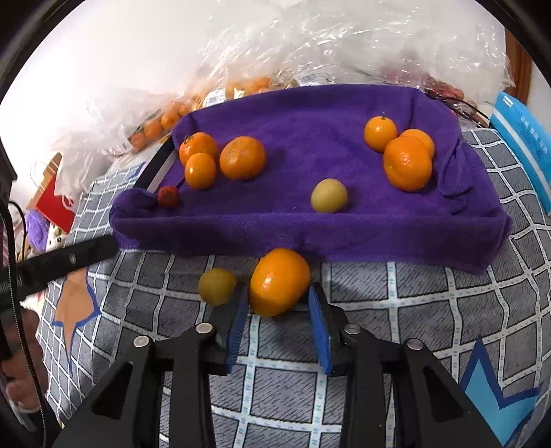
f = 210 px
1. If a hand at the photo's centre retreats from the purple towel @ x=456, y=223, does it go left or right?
left
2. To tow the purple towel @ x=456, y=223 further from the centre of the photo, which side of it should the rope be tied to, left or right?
right
